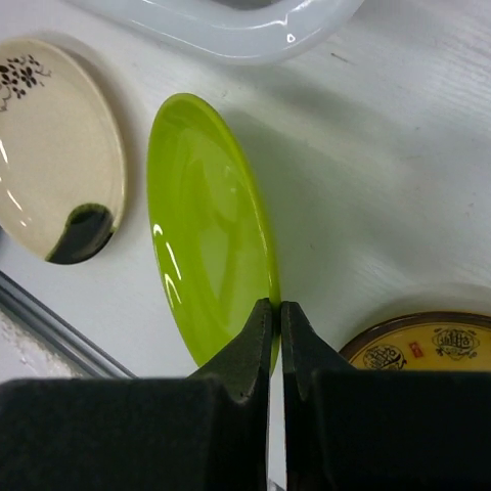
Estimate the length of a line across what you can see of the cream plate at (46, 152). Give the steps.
Physical size ≈ 14.9 cm
Opposite edges: (9, 39), (82, 260)
Size in the image = √((82 − 9)² + (260 − 39)²) = 233 px
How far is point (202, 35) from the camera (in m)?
0.110
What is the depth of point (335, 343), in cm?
23.9
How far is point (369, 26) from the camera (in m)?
0.184
